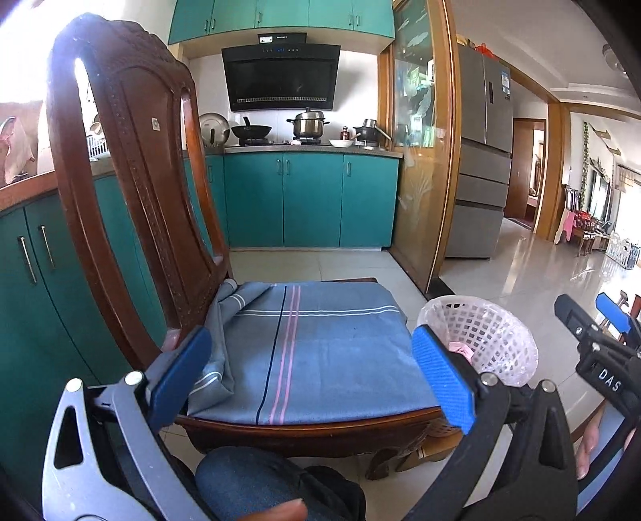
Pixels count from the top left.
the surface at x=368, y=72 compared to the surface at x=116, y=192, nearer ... surface at x=116, y=192
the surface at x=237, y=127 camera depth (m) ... 1.62
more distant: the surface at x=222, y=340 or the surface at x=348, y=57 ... surface at x=348, y=57
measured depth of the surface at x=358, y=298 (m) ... 0.57
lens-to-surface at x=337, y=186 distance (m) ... 1.70
